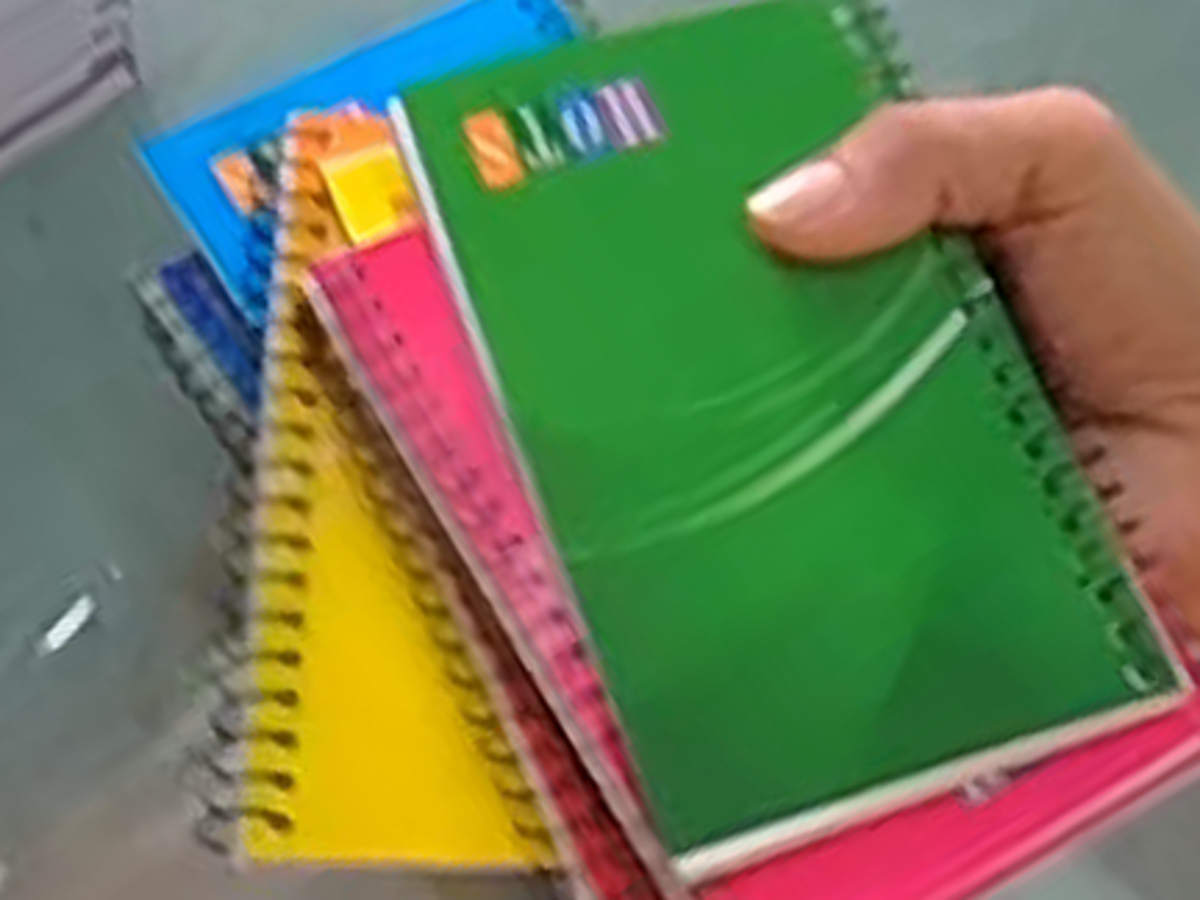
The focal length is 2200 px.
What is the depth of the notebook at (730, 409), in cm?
33.1
